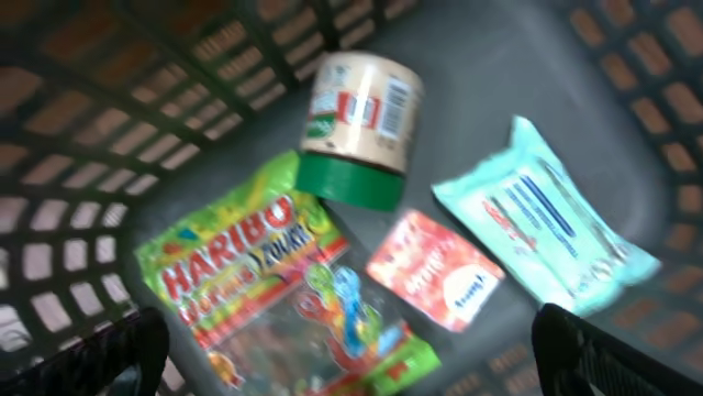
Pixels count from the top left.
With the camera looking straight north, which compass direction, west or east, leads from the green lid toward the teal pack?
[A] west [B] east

B

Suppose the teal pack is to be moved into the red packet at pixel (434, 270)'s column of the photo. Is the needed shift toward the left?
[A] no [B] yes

B

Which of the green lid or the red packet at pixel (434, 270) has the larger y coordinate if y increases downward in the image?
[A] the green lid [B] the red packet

B

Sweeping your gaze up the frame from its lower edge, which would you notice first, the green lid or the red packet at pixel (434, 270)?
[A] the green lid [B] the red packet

B

